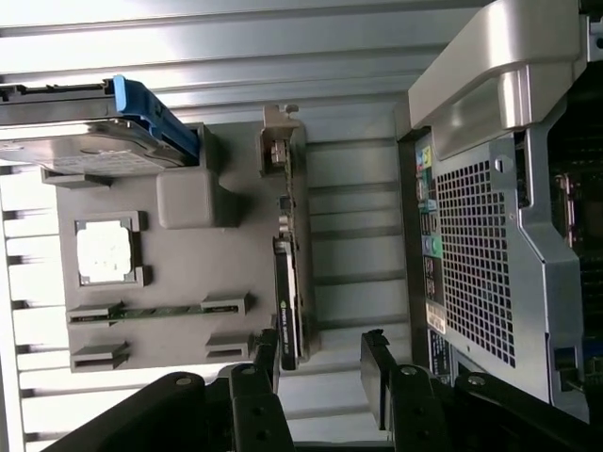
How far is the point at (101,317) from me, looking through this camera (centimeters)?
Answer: about 30.1 cm
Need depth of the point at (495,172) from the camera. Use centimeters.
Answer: about 17.7 cm
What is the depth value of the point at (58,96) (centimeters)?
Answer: about 17.2 cm
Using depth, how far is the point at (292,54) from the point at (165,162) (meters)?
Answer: about 0.153 m
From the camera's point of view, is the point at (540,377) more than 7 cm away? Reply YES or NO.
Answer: YES
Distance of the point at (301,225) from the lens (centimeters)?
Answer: about 32.4 cm
